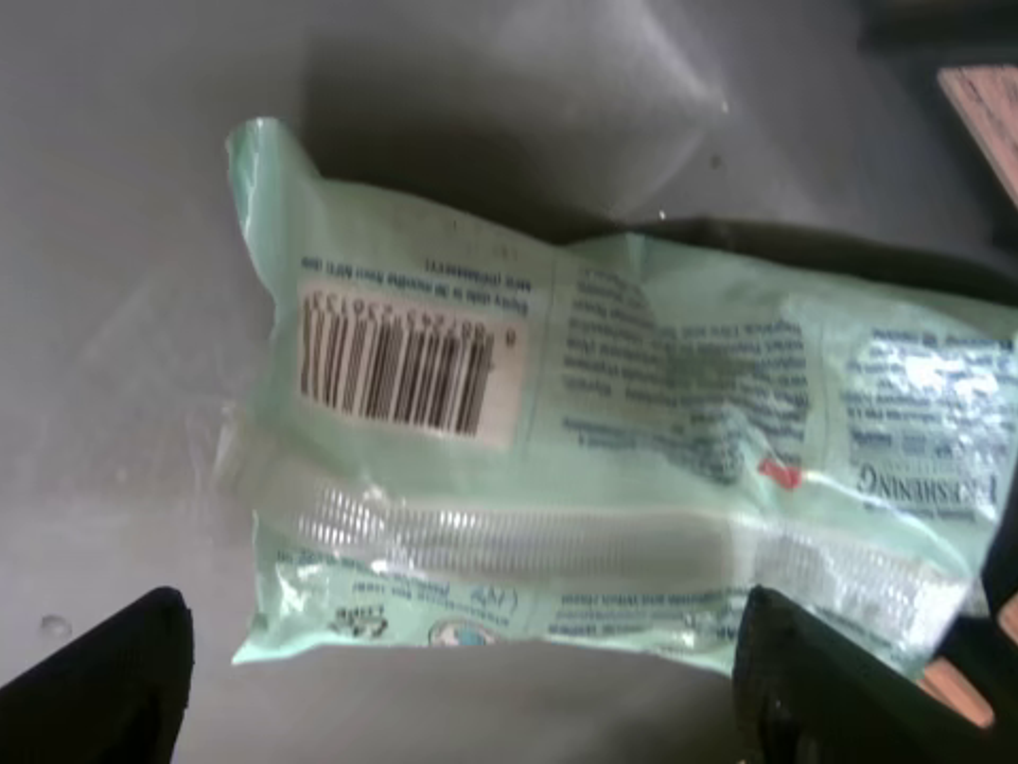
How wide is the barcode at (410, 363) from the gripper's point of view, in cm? ~1.5 cm
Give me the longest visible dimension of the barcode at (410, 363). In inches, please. ~1.1 in
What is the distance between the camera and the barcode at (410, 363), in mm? ~84 mm
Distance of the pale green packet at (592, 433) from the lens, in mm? ~88 mm
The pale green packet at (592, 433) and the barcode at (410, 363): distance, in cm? ~2.5 cm
